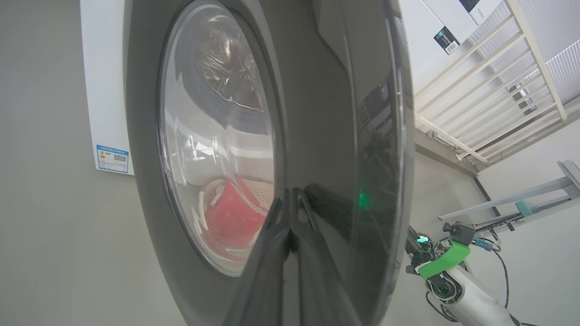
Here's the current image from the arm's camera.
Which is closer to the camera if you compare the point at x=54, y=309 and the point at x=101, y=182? The point at x=54, y=309
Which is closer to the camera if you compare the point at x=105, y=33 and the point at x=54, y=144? The point at x=105, y=33
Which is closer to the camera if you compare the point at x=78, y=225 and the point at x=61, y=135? The point at x=78, y=225
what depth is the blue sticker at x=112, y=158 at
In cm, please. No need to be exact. About 51 centimetres
